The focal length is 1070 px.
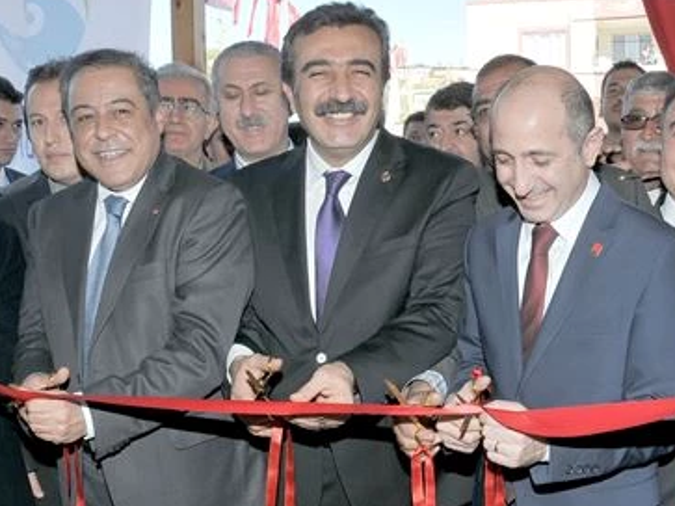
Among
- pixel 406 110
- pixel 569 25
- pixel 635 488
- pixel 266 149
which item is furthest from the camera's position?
pixel 569 25

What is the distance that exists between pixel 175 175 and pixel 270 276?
40 centimetres

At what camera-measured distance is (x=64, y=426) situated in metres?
2.86

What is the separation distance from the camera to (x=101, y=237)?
3.16m

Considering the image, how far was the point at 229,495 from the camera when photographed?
307cm

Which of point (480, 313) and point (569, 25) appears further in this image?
point (569, 25)

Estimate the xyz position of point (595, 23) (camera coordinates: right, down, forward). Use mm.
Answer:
(8266, -7370, 33609)

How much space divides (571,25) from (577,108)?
32.9m

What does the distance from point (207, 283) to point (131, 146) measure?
47cm

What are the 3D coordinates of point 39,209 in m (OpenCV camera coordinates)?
(-0.89, -0.13, 3.32)

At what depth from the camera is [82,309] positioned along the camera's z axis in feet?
10.0

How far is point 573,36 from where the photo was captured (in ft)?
112

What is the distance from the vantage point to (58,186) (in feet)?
14.5

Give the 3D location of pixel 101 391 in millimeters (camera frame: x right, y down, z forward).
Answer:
(-611, 360, 2850)

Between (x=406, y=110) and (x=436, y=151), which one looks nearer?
(x=436, y=151)

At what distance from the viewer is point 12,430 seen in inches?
133

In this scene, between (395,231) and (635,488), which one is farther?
(395,231)

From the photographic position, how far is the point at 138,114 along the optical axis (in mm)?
3156

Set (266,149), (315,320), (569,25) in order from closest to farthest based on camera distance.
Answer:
(315,320) → (266,149) → (569,25)

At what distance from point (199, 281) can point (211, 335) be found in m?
0.16

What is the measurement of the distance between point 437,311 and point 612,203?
2.00 ft

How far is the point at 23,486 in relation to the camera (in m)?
3.37

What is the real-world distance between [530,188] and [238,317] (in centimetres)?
91
